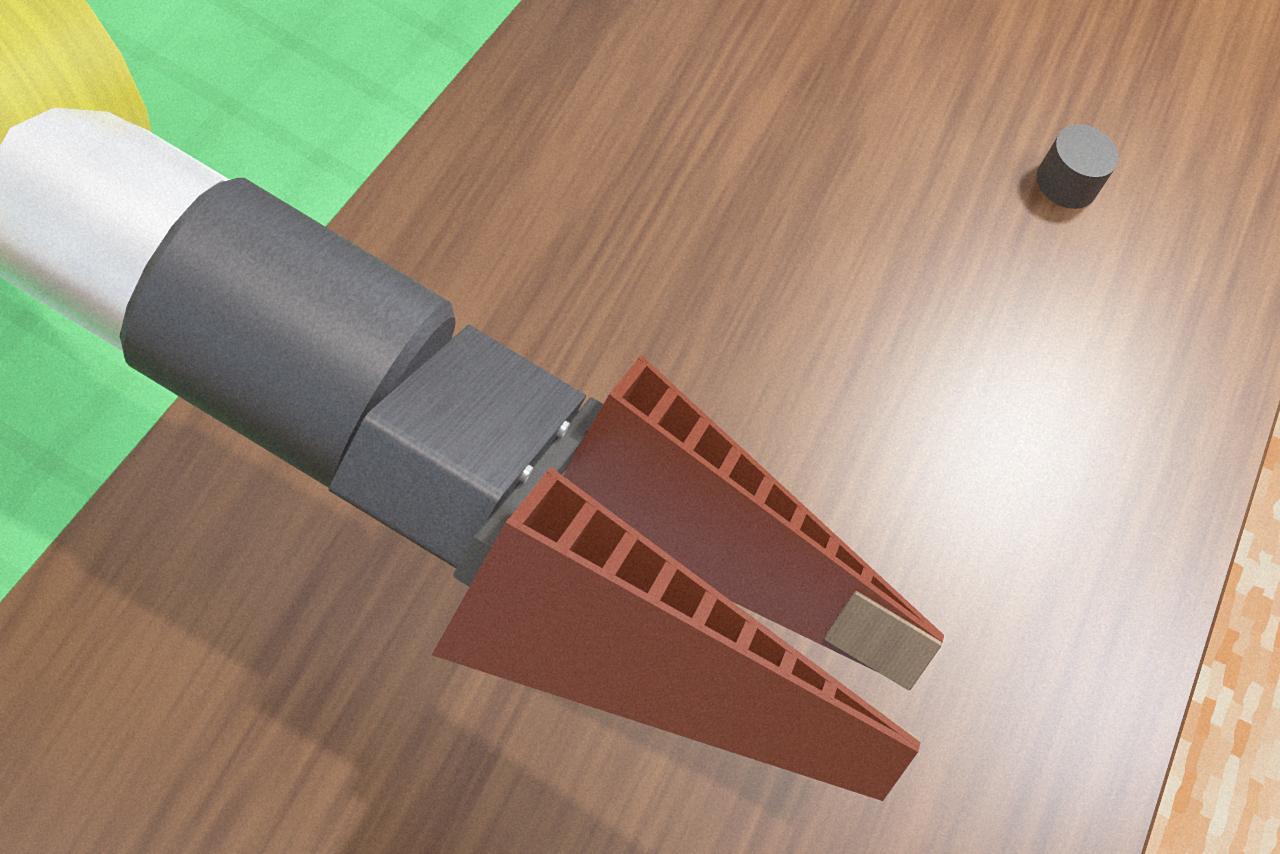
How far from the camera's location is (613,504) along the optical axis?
1.753 feet

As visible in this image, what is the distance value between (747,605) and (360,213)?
0.952 feet

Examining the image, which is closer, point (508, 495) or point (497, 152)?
point (508, 495)

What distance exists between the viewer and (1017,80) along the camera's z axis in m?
0.856

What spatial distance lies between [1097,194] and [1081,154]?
0.074 ft

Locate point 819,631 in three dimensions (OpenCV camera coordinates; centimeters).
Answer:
(5.0, 5.7, 53.2)

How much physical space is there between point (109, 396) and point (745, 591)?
0.905 ft

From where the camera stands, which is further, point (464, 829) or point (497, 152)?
point (497, 152)

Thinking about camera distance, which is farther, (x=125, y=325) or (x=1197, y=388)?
(x=1197, y=388)

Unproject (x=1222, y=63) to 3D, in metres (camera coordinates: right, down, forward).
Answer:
(0.270, -0.168, 0.887)

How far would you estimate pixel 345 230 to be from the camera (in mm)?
746

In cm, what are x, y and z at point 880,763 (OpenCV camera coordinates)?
(5.9, 8.2, 47.0)

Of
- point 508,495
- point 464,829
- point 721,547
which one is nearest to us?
point 508,495

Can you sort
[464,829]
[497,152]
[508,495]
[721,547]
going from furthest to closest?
[497,152], [464,829], [721,547], [508,495]

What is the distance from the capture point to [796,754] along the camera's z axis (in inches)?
18.45

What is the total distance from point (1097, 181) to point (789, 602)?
351 mm

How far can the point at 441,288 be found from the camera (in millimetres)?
742

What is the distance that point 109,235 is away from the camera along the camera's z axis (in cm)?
48.4

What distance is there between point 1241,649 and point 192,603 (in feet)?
3.831

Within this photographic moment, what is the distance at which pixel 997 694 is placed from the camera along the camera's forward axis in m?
0.701

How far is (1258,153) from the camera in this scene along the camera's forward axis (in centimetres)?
86.3

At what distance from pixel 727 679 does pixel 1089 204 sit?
436mm

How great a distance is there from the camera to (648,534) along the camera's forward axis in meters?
0.535
